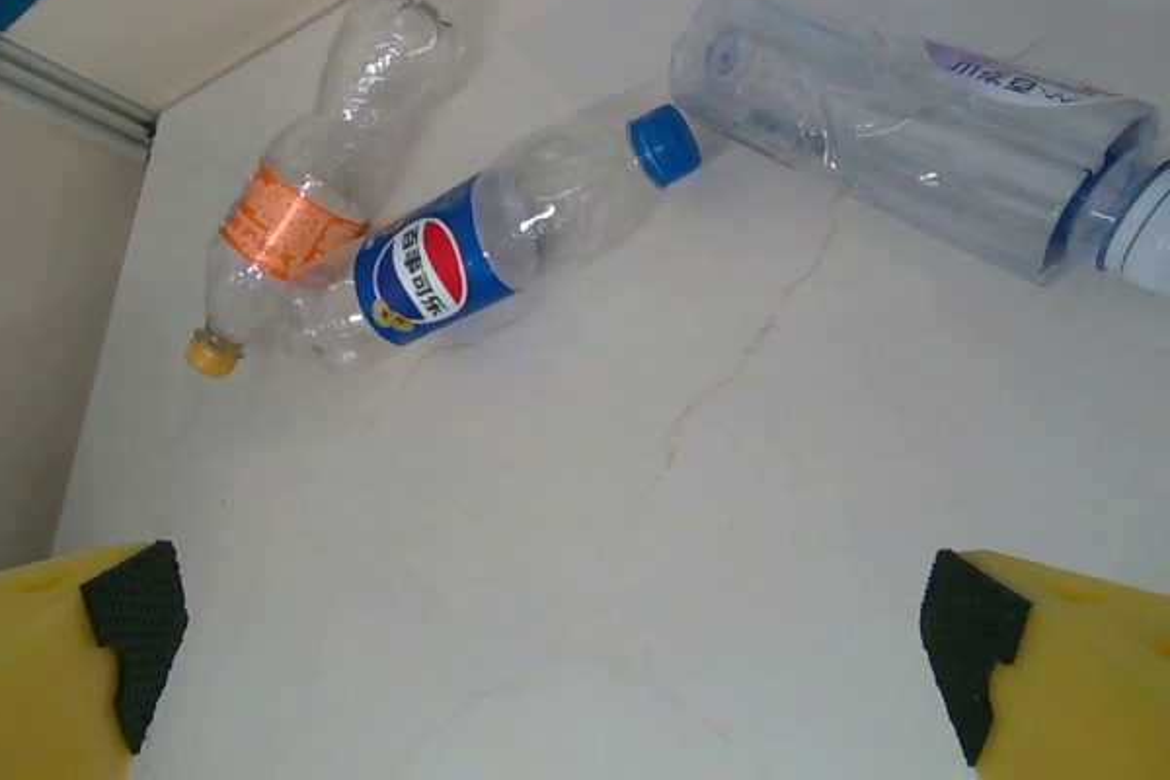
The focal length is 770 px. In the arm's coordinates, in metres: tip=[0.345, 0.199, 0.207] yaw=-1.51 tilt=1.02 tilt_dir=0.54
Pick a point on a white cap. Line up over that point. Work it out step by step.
White cap: pixel (1137, 252)
Going straight down, the gripper lands at: (918, 615)
Gap right in the image ~ 0.077 m
Gap up in the image ~ 0.087 m
Image right, in the arm's axes = (cos(yaw), sin(yaw)) = (cos(-1.51), sin(-1.51)) = (0.061, -0.998)
Image up, in the arm's axes = (-sin(yaw), cos(yaw)) = (0.998, 0.061)
Move = gap right * image right + gap up * image up = 0.077 * (0.061, -0.998) + 0.087 * (0.998, 0.061) = (0.092, -0.072) m
Target = tip + move = (0.345, 0.199) + (0.092, -0.072) = (0.437, 0.127) m
Length of the move = sqrt(0.092**2 + (-0.072)**2) = 0.117 m
Already lined up (within 0.02 m)? 0.117 >= 0.02, so no
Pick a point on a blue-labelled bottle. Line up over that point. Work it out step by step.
Blue-labelled bottle: pixel (570, 190)
Going straight down, the gripper lands at: (918, 615)
Gap right in the image ~ -0.107 m
Gap up in the image ~ 0.175 m
Image right, in the arm's axes = (cos(yaw), sin(yaw)) = (cos(-1.51), sin(-1.51)) = (0.061, -0.998)
Image up, in the arm's axes = (-sin(yaw), cos(yaw)) = (0.998, 0.061)
Move = gap right * image right + gap up * image up = -0.107 * (0.061, -0.998) + 0.175 * (0.998, 0.061) = (0.168, 0.117) m
Target = tip + move = (0.345, 0.199) + (0.168, 0.117) = (0.513, 0.316) m
Length of the move = sqrt(0.168**2 + 0.117**2) = 0.205 m
Already lined up (within 0.02 m)? 0.205 >= 0.02, so no
